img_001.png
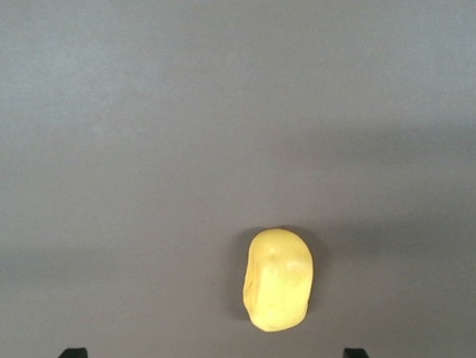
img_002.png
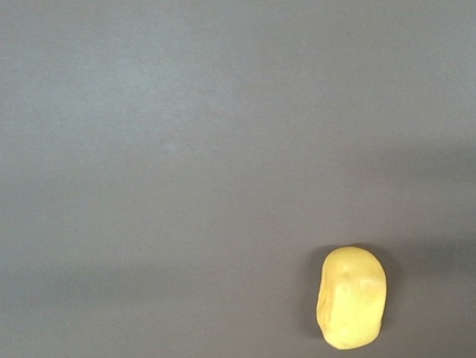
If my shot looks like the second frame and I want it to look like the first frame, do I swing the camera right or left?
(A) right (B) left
A
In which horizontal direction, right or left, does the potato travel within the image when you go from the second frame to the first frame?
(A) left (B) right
A
